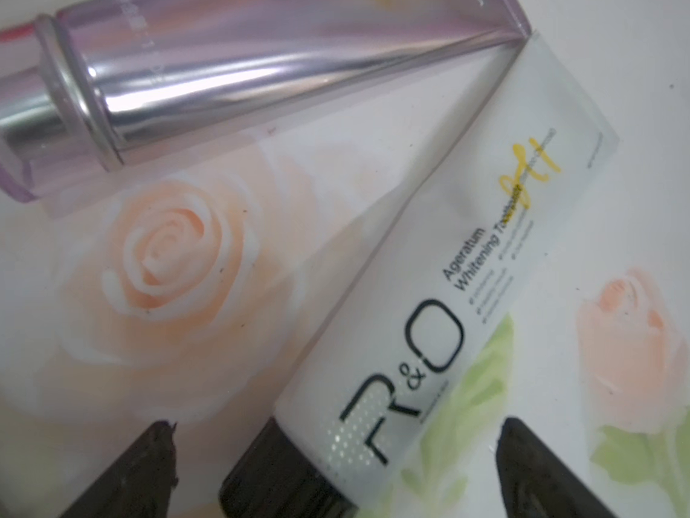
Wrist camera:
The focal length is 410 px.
If the gripper were to line up with the white toothpaste tube @ <420, 314>, would it shift left or right?
right
